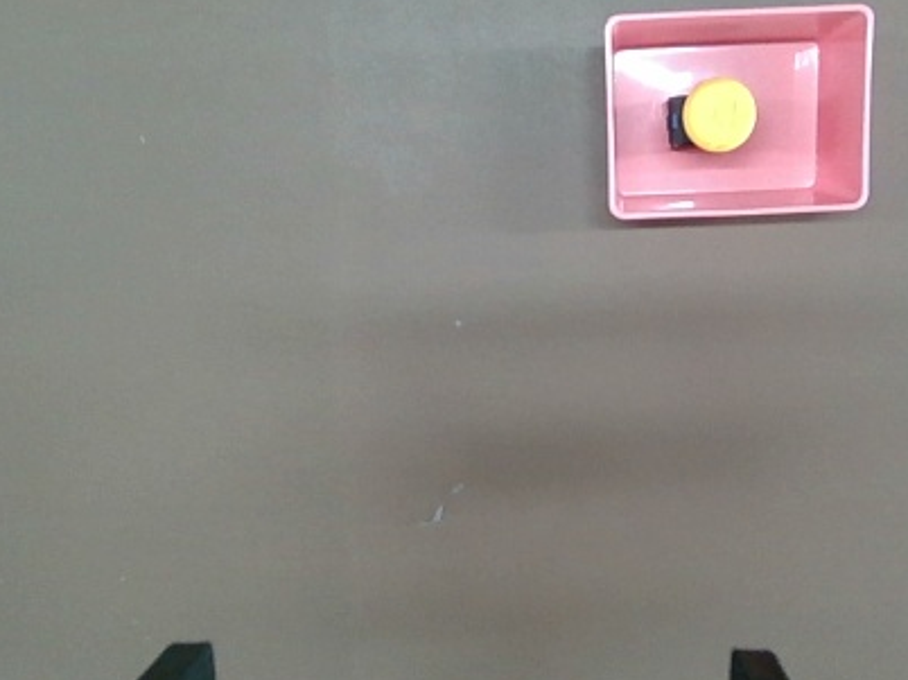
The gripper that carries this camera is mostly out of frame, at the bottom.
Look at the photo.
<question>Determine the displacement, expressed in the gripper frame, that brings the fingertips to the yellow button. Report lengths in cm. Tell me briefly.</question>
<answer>About 11.1 cm right, 15.2 cm up and 31.9 cm forward.</answer>
